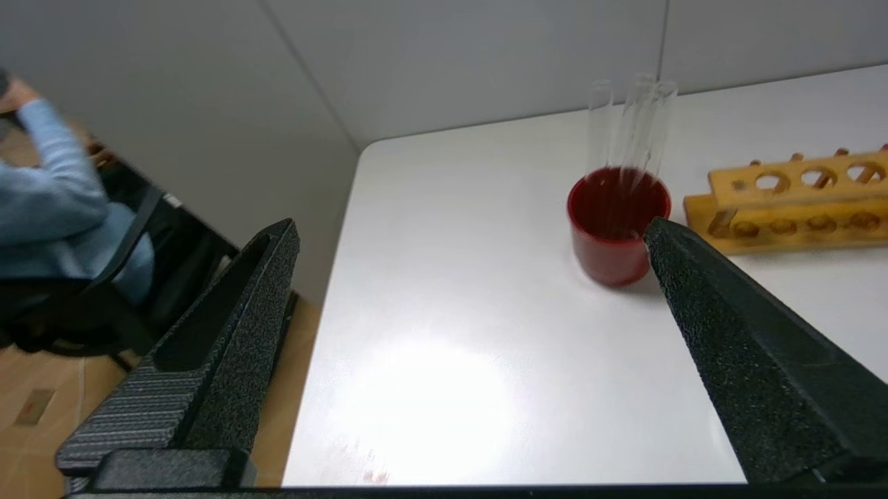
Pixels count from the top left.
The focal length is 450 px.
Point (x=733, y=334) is 32.0 centimetres above the work surface.
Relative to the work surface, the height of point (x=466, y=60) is 10.8 centimetres.
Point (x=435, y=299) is 0.0 centimetres above the work surface.
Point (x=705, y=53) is 5.8 centimetres above the work surface.
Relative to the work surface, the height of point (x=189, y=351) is 35.7 centimetres.
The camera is 41.6 centimetres above the work surface.
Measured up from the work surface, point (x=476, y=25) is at 14.8 centimetres.
